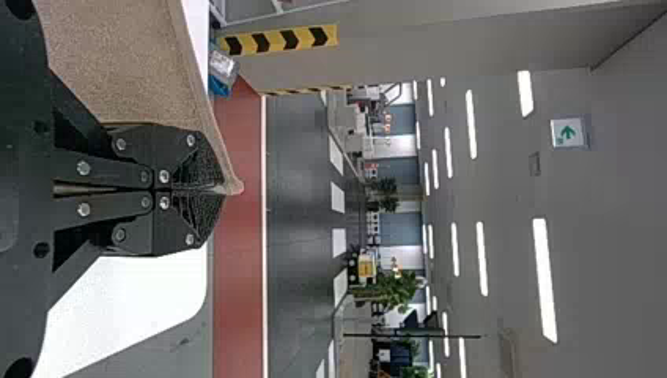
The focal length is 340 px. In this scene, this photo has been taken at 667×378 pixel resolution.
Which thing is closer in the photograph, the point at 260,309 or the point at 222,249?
the point at 222,249

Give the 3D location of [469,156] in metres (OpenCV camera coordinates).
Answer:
(2.523, -0.595, 6.572)

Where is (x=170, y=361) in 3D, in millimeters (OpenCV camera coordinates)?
(-803, 831, 1620)

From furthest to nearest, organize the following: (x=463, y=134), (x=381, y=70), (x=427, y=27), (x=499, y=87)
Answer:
(x=463, y=134), (x=499, y=87), (x=381, y=70), (x=427, y=27)

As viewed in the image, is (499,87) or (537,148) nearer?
(537,148)

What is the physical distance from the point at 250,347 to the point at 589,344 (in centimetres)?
277.3

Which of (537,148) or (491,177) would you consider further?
(491,177)

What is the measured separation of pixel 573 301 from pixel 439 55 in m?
2.476

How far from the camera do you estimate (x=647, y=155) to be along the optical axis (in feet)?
6.939

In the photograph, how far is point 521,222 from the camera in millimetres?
4164

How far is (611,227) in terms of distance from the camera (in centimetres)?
248.4

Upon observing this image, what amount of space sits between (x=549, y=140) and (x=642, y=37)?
1329mm

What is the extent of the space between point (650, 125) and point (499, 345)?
13.719 feet

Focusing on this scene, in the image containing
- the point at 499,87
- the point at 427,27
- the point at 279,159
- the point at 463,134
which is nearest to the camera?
the point at 427,27

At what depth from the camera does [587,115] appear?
8.895ft

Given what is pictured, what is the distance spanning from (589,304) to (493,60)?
2138mm

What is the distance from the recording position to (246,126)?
276.6cm

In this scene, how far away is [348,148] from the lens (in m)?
8.630

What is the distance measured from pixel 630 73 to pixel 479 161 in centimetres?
382.4

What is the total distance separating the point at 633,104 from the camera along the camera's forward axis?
2215 millimetres

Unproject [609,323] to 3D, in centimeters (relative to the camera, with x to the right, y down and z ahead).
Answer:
(203.6, 102.2, 254.4)

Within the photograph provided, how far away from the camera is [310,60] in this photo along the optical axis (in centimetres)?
238.2

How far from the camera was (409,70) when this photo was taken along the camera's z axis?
8.478 feet
